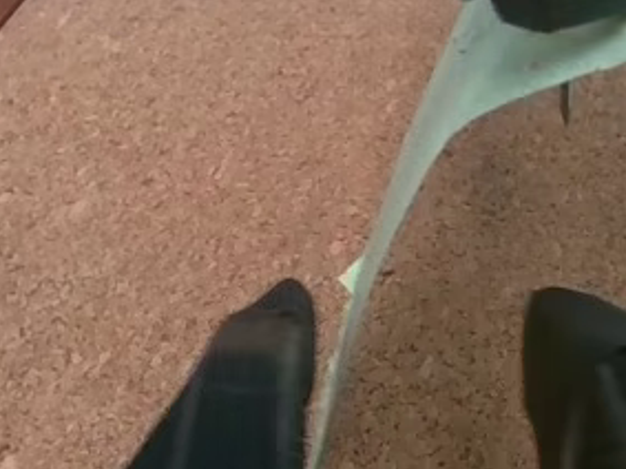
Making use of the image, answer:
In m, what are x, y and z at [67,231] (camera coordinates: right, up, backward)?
(-0.055, 0.001, -0.197)

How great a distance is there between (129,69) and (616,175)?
13.2 centimetres

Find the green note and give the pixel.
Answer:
[600,36]

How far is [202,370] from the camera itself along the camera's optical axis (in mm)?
100

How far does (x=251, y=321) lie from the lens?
11.3 centimetres

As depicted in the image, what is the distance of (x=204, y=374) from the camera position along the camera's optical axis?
9.8 centimetres

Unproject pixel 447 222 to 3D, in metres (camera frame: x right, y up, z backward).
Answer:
(0.028, 0.002, -0.179)

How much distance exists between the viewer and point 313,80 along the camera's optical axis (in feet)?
0.728

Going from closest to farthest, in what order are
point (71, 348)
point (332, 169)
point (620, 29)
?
point (620, 29), point (71, 348), point (332, 169)

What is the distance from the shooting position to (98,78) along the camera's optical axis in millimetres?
240

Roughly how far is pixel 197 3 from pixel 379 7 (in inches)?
2.19

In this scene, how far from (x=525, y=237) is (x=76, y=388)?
9.2 cm

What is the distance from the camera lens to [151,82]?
0.234 m

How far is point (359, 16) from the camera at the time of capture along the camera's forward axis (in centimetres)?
24.0

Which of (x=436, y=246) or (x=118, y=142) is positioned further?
(x=118, y=142)

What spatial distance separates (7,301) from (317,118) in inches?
3.23

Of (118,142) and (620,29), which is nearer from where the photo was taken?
(620,29)

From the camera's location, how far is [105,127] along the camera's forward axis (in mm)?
223
